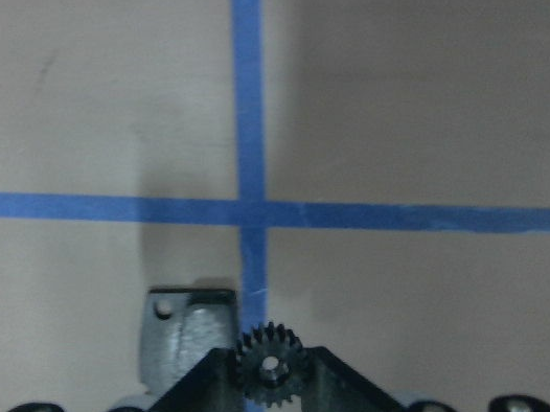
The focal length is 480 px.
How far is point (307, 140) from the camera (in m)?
0.169
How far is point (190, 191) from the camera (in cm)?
17.6
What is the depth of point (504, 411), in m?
0.097
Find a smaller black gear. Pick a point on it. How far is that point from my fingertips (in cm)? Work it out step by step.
Where the fingertips would meet: pixel (266, 366), depth ≈ 16.0 cm
Smaller black gear: pixel (273, 360), depth ≈ 14.1 cm
Ahead = object depth − fingertip depth = 14.1 − 16.0 = -1.9 cm
Right of the fingertips ≈ 0.1 cm
Down from the fingertips ≈ -0.8 cm
Straight-line distance = √(ahead² + right² + down²) = √((-1.9)² + 0.1² + (-0.8)²) = 2.1 cm
